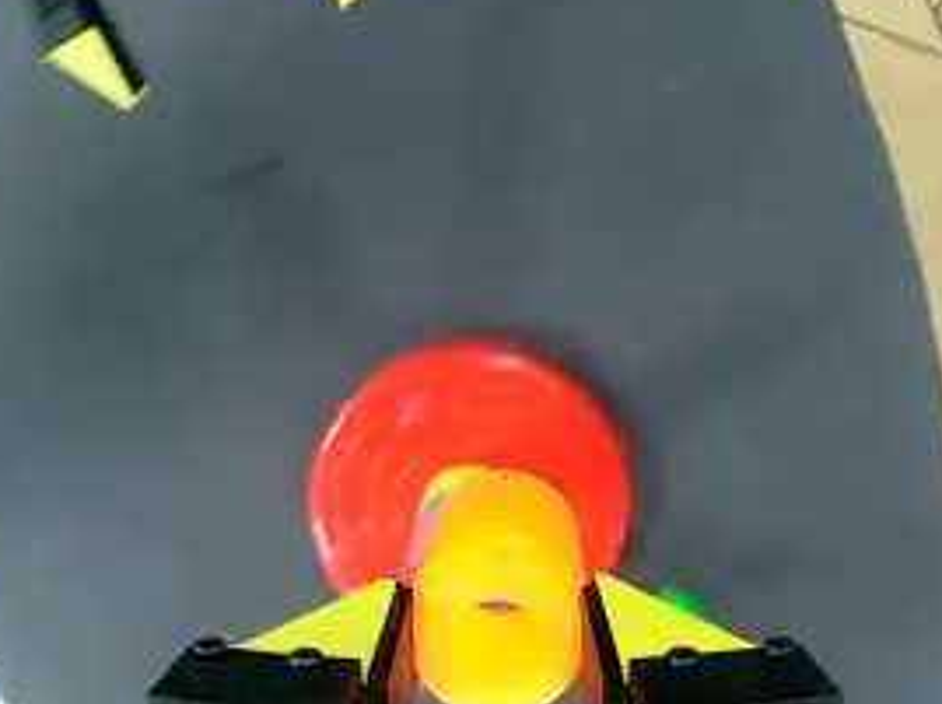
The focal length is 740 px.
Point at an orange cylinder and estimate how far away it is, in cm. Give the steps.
Position in the image: (499, 572)
Edge pixels: (414, 591), (579, 591)
Span in the image = 579 - 414 = 165 px
Physical span ~ 2.6 cm
Distance = focal length * physical span / span in the image = 740 * 2.6 / 165 = 11.7 cm
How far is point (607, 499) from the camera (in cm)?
37.9
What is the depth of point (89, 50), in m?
0.220
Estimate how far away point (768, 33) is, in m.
0.400
